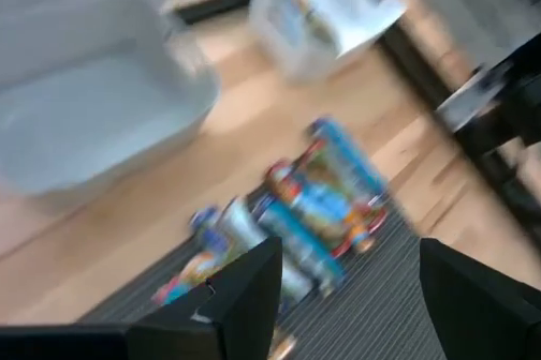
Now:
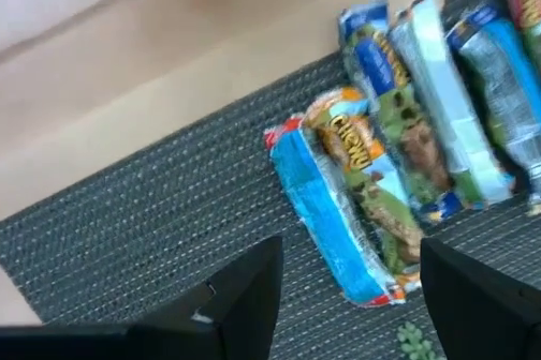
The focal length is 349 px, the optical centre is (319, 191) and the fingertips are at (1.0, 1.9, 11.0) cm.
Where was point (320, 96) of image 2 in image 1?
[187, 263]
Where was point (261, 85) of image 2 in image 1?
[149, 264]
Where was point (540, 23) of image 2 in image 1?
[293, 200]
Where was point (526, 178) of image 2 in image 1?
[314, 278]
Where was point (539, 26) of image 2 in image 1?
[293, 201]
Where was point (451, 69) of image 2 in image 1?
[257, 232]
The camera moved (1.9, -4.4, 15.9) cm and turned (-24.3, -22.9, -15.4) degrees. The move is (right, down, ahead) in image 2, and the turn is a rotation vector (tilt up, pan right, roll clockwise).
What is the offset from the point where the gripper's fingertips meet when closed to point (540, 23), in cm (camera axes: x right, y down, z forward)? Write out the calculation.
Match in image 1: (293, 200)
Lens distortion: small
Without the rotation = (293, 200) rotated by (24.3, 22.9, 15.4) degrees = (462, 52)
Disparity in x = 462 − 540 = -78 px
Pixels from centre = 462 − 319 = 143 px
Depth = (focal length × move right − pixels from centre × move ahead) ÷ disparity = (349 × 1.9 − 143 × 15.9) ÷ (-78) = (663.1 − 2273.7) ÷ (-78) = -1610.6 ÷ (-78) = 20.6 cm
Right of the camera ≈ 13.2 cm
Down from the camera ≈ -10.1 cm
From the fingertips = (right, down, depth) − fingertips = (13.2, -10.1, 20.6) − (1.0, 1.9, 11.0) = (12.2, -12.0, 9.6) cm
Between the fingers? no
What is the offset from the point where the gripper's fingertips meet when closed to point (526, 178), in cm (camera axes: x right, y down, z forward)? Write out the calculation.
Match in image 1: (314, 278)
Lens distortion: small
Without the rotation = (314, 278) rotated by (24.3, 22.9, 15.4) degrees = (456, 144)
Disparity in x = 456 − 526 = -70 px
Pixels from centre = 456 − 319 = 137 px
Depth = (focal length × move right − pixels from centre × move ahead) ÷ disparity = (349 × 1.9 − 137 × 15.9) ÷ (-70) = (663.1 − 2178.3) ÷ (-70) = -1515.2 ÷ (-70) = 21.6 cm
Right of the camera = (x − centre x) × depth ÷ focal length = (526 − 319) × 21.6 ÷ 349 = 12.8 cm
Down from the camera = (y − centre y) × depth ÷ focal length = (178 − 191) × 21.6 ÷ 349 = -0.8 cm
From the fingertips = (right, down, depth) − fingertips = (12.8, -0.8, 21.6) − (1.0, 1.9, 11.0) = (11.8, -2.7, 10.6) cm
Between the fingers? no
